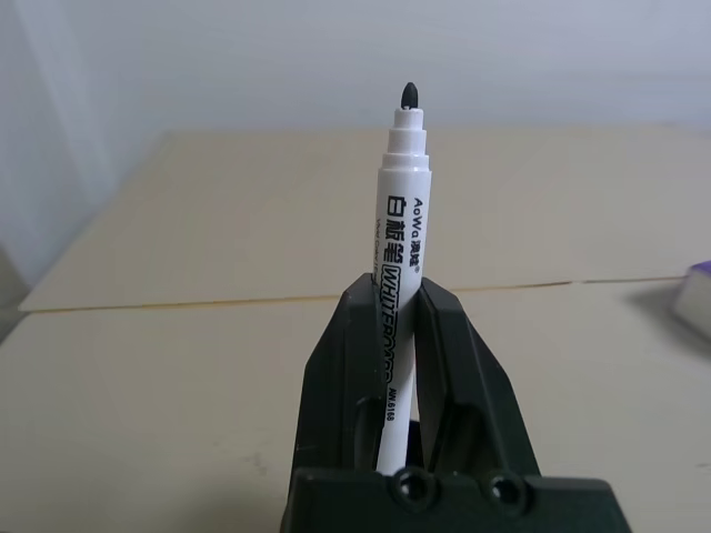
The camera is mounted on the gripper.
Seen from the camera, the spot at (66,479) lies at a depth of 291 millimetres.
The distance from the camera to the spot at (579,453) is 311 millimetres.
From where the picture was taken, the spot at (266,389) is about 344 millimetres away.
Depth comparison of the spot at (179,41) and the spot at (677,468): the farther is the spot at (179,41).
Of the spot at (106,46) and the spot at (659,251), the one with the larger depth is the spot at (106,46).
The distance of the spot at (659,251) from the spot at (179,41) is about 803 millimetres.
